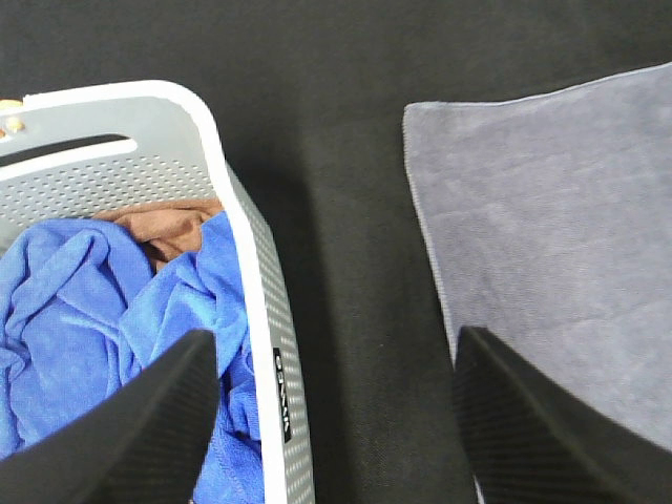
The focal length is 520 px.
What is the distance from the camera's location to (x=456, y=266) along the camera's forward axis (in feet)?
1.469

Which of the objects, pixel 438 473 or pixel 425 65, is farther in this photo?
pixel 425 65

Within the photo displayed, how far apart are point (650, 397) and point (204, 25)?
536 millimetres

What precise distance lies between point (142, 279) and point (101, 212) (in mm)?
85

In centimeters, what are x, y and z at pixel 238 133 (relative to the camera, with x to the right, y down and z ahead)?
(-9.4, -9.4, 51.2)

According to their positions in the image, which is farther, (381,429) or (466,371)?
(381,429)

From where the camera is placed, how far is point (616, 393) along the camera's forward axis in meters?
0.404

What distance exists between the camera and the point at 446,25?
51.5 cm

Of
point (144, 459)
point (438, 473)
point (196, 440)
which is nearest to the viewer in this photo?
point (144, 459)

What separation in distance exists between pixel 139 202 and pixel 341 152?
187 mm

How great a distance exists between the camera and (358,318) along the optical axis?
0.446 m

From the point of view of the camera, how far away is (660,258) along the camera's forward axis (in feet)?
1.405

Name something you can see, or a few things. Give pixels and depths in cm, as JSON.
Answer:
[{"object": "bright blue cloth", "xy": [96, 316], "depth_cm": 39.4}, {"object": "brown cloth", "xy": [173, 225], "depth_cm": 44.2}, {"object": "grey basket", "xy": [264, 305], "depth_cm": 30.4}]

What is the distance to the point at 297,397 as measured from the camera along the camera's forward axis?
14.51 inches

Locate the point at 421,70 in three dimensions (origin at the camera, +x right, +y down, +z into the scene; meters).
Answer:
(0.085, -0.154, 0.505)

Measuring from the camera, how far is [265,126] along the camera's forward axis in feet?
1.675

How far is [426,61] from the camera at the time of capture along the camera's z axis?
1.663ft

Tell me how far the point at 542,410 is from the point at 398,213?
38.9cm
